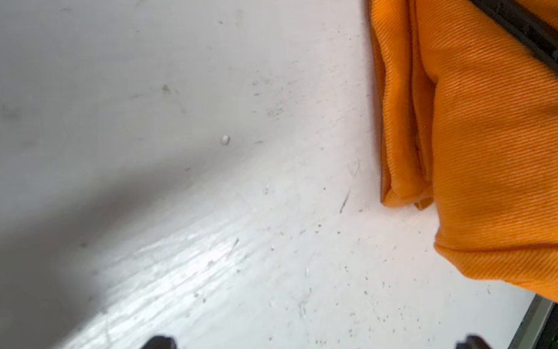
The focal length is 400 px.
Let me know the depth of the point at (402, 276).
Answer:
Around 21.1 centimeters
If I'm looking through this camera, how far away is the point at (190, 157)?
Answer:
Around 12.3 centimeters
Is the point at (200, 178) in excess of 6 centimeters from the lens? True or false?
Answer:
True
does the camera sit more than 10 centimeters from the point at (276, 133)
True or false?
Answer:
True
